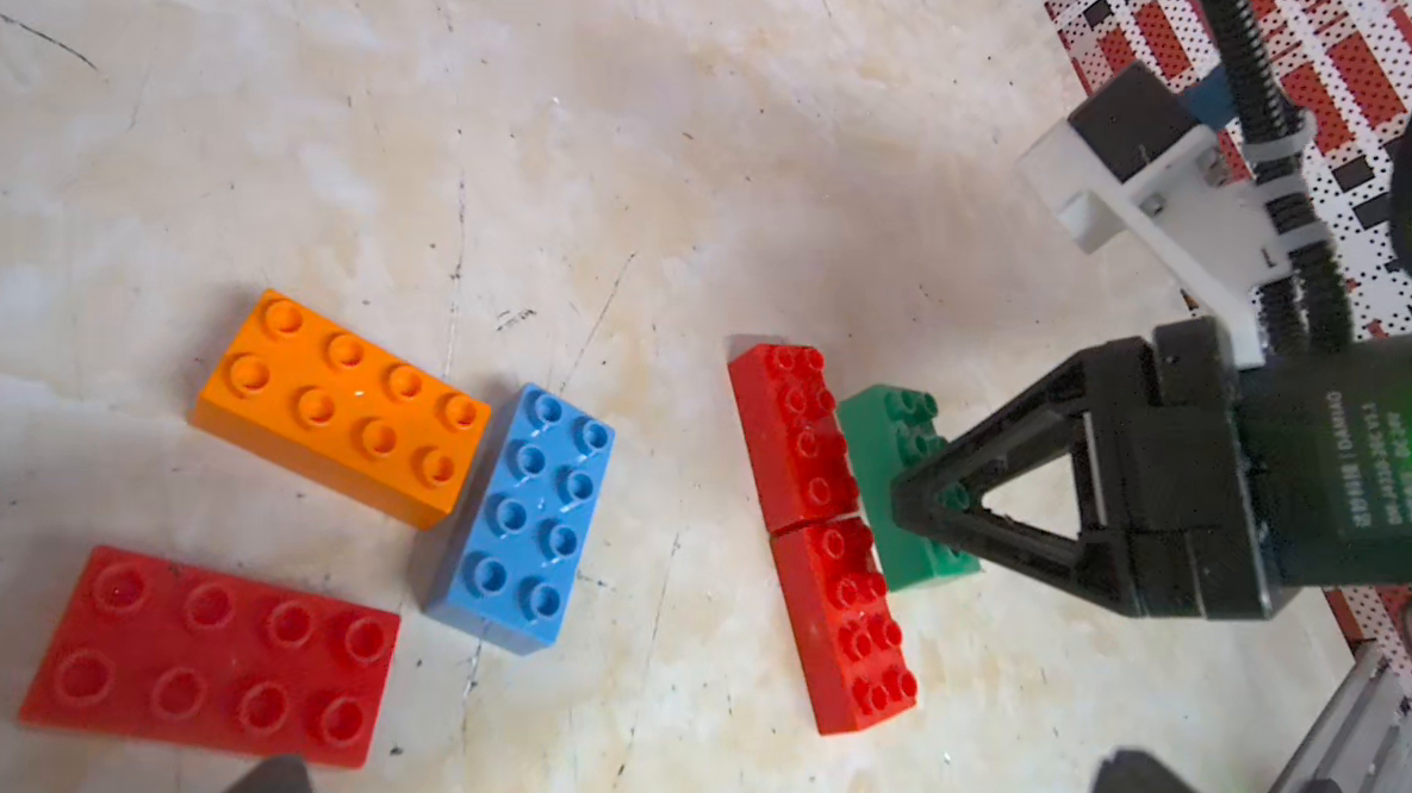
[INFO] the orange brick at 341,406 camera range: 0.198 metres.
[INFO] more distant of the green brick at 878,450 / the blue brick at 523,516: The green brick.
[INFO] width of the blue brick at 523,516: 0.033 metres.
